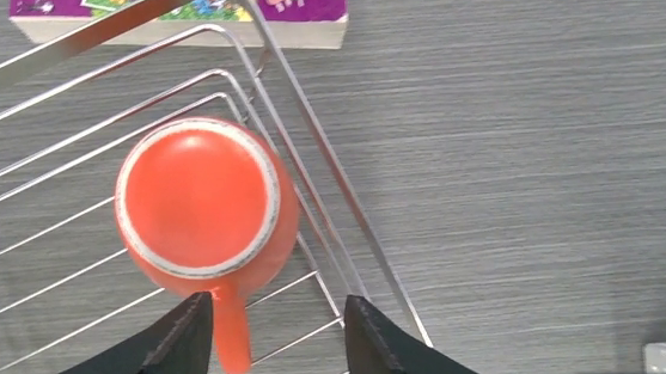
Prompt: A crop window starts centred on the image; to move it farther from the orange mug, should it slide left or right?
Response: right

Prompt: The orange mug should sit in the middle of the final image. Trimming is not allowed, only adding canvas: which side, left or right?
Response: left

